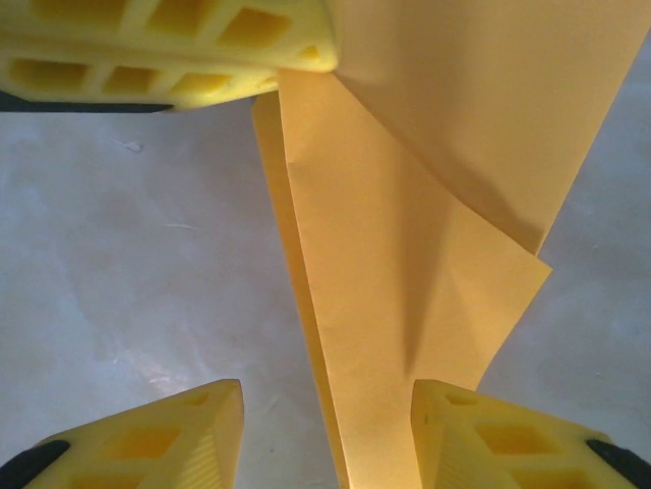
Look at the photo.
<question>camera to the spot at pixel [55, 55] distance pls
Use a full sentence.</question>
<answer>From the look of it, the spot at pixel [55, 55] is 2.1 in from the camera.</answer>
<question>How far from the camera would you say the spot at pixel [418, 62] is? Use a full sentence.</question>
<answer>From where the picture was taken, the spot at pixel [418, 62] is about 4.6 in away.</answer>
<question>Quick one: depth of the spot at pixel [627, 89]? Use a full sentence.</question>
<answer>From the look of it, the spot at pixel [627, 89] is 4.7 in from the camera.</answer>
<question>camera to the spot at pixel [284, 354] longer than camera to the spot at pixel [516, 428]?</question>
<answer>yes</answer>
